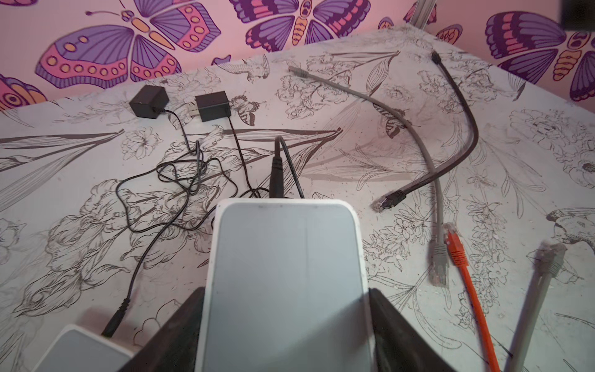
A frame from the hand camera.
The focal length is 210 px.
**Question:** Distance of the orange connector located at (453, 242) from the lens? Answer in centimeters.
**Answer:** 22.4 cm

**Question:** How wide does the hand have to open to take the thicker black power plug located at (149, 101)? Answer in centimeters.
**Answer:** 6.1 cm

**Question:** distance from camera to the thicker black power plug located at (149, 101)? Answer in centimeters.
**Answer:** 32.4 cm

